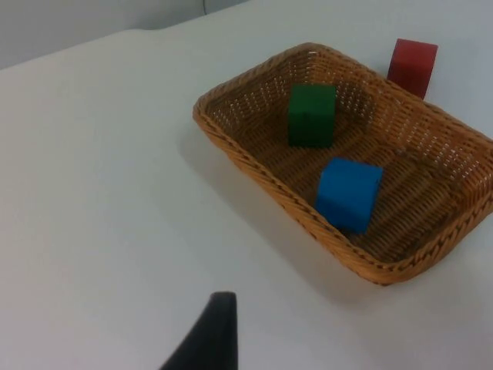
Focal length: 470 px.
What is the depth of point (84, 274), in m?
0.46
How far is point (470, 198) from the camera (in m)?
0.46
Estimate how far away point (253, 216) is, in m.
0.49
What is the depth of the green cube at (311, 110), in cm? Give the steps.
True size ≈ 6.8 cm
Endpoints: (310, 146), (312, 85)
Apparent size = √((312 − 310)² + (146 − 85)²) = 61 px
Distance = focal length × true size / apparent size = 470 × 6.8 / 61 = 52.4 cm
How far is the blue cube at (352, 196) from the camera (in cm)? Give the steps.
True size ≈ 5.1 cm
Endpoints: (319, 187), (374, 202)
Apparent size = √((374 − 319)² + (202 − 187)²) = 57 px
Distance = focal length × true size / apparent size = 470 × 5.1 / 57 = 42.1 cm
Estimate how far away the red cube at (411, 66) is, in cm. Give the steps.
True size ≈ 4.7 cm
Endpoints: (391, 61), (431, 72)
Apparent size = √((431 − 391)² + (72 − 61)²) = 41 px
Distance = focal length × true size / apparent size = 470 × 4.7 / 41 = 53.9 cm
